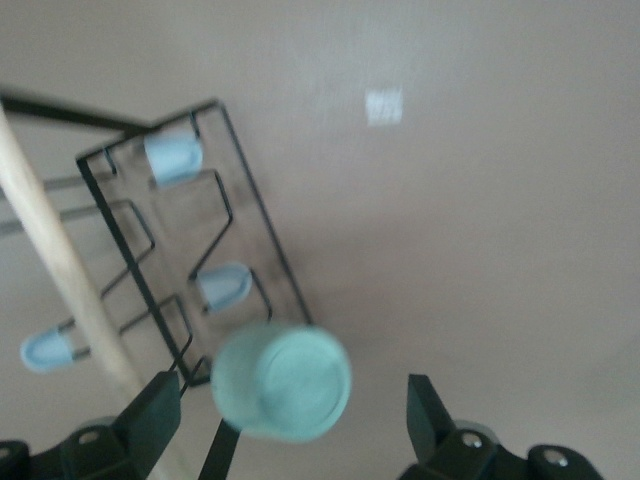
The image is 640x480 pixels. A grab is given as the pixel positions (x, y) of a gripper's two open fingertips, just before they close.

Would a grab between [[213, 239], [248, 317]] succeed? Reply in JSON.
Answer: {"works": true}

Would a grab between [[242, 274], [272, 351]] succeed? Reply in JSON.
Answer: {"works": false, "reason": "finger_hits_object"}

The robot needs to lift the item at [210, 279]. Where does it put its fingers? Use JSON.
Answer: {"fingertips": [[227, 253], [238, 308]]}

